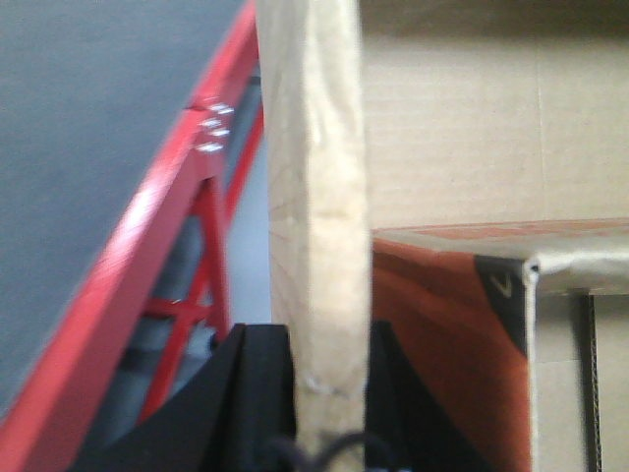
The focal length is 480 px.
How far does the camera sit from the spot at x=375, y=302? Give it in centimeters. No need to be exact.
20 centimeters, roughly.

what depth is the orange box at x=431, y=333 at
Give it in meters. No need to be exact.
It's about 0.15 meters away.

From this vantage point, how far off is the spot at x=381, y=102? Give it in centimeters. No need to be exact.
The camera is 29 centimeters from the spot at x=381, y=102.

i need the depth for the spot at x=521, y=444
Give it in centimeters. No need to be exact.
Around 12 centimeters.

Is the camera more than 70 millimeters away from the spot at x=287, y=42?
yes

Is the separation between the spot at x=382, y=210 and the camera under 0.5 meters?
yes

